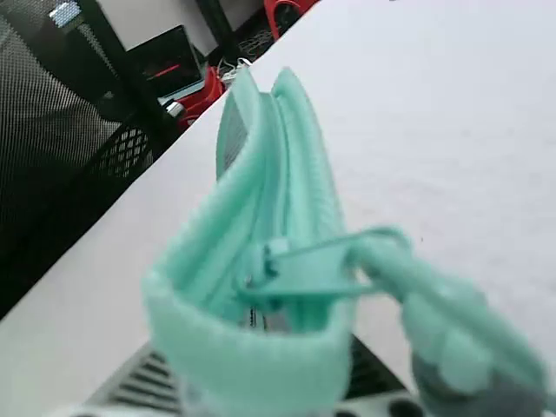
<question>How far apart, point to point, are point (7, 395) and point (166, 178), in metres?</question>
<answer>Straight line: 0.246 metres.</answer>
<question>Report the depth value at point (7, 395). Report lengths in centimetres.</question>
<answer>I'd say 35.1 centimetres.</answer>
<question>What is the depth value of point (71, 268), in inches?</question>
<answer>That's 16.1 inches.</answer>
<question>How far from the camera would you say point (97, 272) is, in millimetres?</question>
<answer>It's about 385 millimetres away.</answer>
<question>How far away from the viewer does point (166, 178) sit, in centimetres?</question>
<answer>41.5 centimetres, roughly.</answer>
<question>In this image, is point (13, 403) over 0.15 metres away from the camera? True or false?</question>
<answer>True.</answer>
